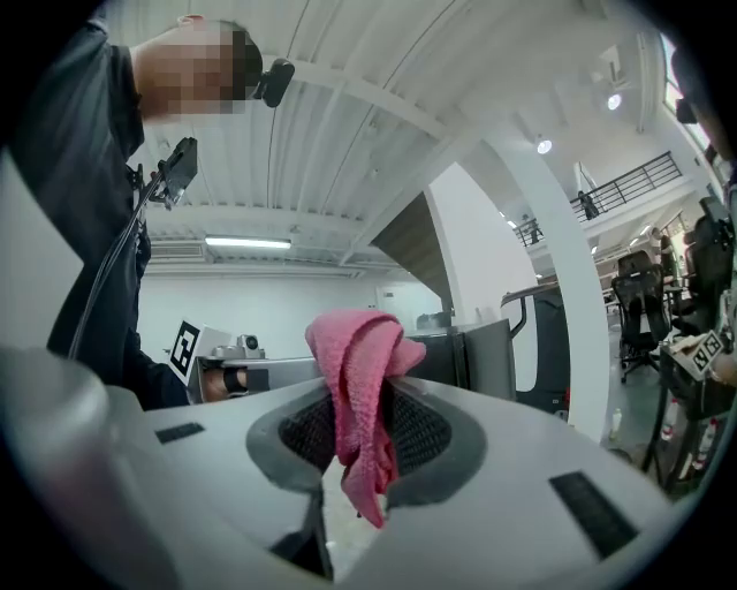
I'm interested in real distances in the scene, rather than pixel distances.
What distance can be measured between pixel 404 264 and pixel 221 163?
304.7cm

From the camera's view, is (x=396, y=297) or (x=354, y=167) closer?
(x=354, y=167)

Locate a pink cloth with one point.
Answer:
[357, 370]

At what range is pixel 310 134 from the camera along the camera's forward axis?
47.74 inches

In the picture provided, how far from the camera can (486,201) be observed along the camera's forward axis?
2648 mm

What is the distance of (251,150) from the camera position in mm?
1206

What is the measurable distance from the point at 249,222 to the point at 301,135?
1.341 meters

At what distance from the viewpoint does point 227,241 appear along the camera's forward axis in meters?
1.922

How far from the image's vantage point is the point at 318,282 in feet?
12.363

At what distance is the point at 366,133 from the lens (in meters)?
1.277

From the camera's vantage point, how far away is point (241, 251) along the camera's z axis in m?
2.894

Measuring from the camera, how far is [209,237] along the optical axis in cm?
176.2

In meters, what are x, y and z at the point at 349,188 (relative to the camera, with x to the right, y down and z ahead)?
(-0.183, -1.263, 1.962)

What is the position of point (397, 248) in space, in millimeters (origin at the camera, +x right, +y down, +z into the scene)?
(584, -750, 2976)

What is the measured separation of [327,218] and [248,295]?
2.163 metres

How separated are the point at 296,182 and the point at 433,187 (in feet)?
5.112

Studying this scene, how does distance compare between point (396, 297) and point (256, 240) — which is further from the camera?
point (396, 297)

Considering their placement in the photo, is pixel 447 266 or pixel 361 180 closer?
pixel 447 266
